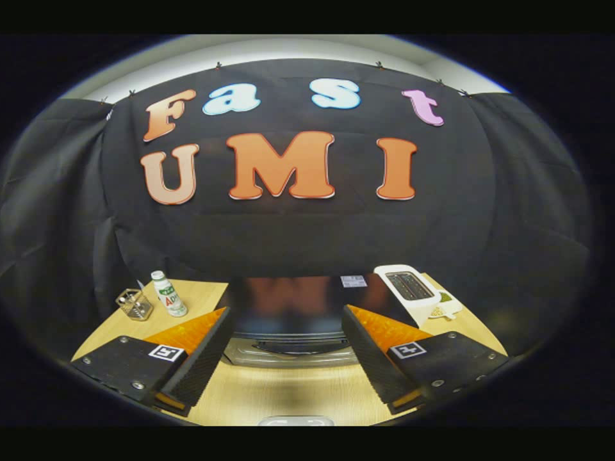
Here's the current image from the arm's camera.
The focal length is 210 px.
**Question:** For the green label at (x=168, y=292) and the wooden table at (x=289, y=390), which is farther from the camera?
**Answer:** The green label.

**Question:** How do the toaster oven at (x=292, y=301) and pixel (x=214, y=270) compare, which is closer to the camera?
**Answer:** The toaster oven at (x=292, y=301).

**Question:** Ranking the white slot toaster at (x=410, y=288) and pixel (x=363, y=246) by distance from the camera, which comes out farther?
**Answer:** Pixel (x=363, y=246).

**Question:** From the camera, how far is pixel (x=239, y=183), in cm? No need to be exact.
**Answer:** 78 cm.

